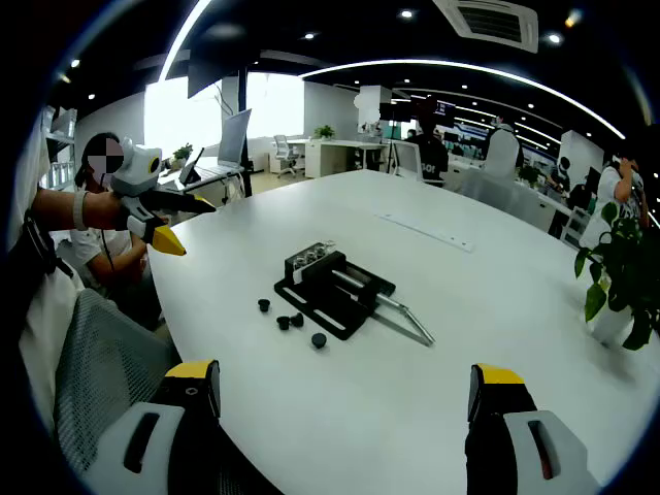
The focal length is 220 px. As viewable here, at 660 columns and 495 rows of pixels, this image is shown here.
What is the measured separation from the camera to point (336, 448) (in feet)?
0.50

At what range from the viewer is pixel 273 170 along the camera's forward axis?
14.933 feet

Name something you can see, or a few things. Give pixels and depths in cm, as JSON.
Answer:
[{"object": "vise", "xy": [330, 290], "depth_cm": 31.1}, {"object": "stoppers", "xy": [297, 320], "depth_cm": 28.0}]

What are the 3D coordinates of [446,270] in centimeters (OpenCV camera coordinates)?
(21.0, 1.9, 39.5)

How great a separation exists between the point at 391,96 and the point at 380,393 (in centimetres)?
648.8

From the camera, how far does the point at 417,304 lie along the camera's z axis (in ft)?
1.05

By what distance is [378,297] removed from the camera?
0.28 m

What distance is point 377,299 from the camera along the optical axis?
283 mm

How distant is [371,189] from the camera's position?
2.746ft

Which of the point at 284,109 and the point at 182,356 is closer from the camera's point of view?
the point at 182,356

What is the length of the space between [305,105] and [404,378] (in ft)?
18.90

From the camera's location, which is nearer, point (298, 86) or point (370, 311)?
point (370, 311)

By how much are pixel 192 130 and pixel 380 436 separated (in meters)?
4.77

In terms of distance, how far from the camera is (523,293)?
330 millimetres

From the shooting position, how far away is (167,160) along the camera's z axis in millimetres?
2093

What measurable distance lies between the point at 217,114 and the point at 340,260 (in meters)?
4.67

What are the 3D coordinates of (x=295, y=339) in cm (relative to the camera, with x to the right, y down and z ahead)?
(-5.7, 10.2, 26.4)

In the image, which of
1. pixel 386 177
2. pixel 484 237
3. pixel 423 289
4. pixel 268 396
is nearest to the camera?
pixel 268 396
